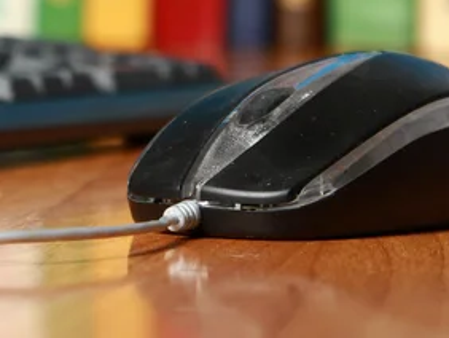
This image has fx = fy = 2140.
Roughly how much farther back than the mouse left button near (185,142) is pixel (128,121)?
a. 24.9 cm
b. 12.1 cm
b. 12.1 cm
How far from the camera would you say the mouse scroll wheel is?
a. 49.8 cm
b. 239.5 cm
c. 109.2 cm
a. 49.8 cm
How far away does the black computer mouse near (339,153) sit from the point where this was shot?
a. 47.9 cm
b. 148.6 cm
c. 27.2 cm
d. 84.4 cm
a. 47.9 cm
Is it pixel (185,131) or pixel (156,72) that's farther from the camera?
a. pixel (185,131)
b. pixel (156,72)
b. pixel (156,72)
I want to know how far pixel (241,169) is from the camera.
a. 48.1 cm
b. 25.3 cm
a. 48.1 cm
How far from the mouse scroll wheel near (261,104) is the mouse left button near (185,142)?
2.0 cm
